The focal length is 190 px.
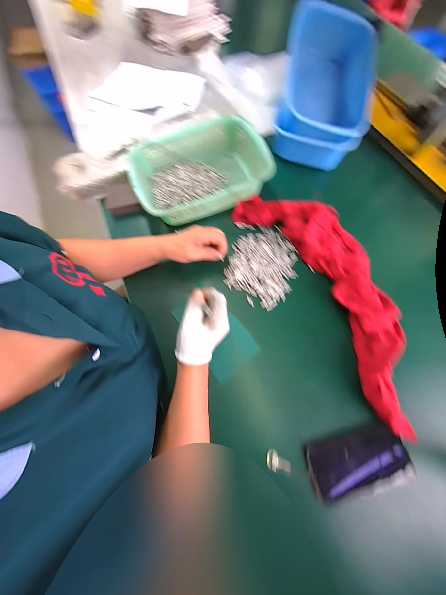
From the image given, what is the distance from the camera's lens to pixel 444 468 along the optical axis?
33.9 centimetres

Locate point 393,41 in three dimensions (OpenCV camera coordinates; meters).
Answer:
(0.645, -0.969, 0.718)

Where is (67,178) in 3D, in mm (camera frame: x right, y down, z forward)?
(-362, -276, 441)

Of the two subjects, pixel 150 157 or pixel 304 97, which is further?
pixel 304 97

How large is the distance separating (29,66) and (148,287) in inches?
70.52

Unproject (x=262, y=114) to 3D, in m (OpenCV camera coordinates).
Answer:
(0.121, -0.564, 0.585)

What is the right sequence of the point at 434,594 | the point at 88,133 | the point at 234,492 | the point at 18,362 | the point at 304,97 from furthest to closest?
the point at 88,133
the point at 304,97
the point at 234,492
the point at 434,594
the point at 18,362

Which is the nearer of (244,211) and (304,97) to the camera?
(244,211)

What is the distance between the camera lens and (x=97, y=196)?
1.554 ft

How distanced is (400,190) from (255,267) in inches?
19.12

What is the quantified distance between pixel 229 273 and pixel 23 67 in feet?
6.227

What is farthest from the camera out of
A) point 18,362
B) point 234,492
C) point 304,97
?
point 304,97

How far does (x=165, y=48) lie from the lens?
65.8cm

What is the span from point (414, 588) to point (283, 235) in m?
0.705

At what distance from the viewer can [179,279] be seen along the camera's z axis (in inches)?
16.65

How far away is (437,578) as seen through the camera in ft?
1.148

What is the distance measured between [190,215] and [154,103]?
414 millimetres

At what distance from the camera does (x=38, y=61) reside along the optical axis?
42.95 inches

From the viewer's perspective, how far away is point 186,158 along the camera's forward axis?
0.498 metres

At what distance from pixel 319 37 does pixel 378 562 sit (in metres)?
1.192

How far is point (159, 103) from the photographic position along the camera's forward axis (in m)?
0.559

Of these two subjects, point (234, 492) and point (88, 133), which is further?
point (88, 133)

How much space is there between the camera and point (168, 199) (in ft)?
1.489
